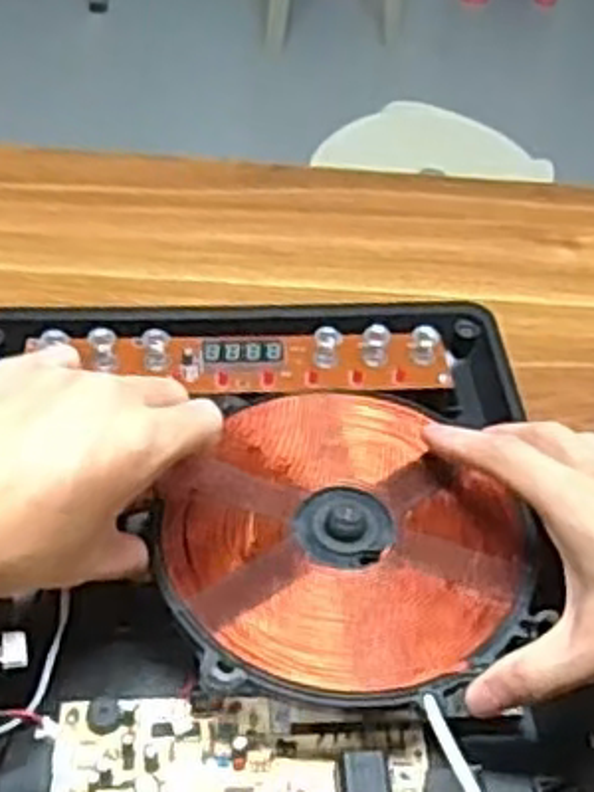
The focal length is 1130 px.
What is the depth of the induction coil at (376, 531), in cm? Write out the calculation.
Opposite edges: (151, 548), (546, 551)
Physical size ≈ 16.4 cm
Size in the image = √((546 - 151)² + (551 - 548)²) = 395 px
Depth = focal length · physical size / size in the image = 1130 · 16.4 / 395 = 46.9 cm
